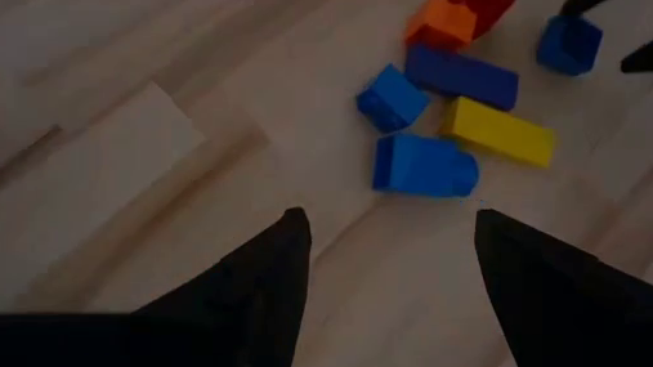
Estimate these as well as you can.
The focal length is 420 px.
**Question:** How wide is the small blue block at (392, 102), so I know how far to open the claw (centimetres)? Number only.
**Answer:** 3.3

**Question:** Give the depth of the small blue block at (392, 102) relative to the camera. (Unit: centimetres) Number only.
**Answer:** 23.5

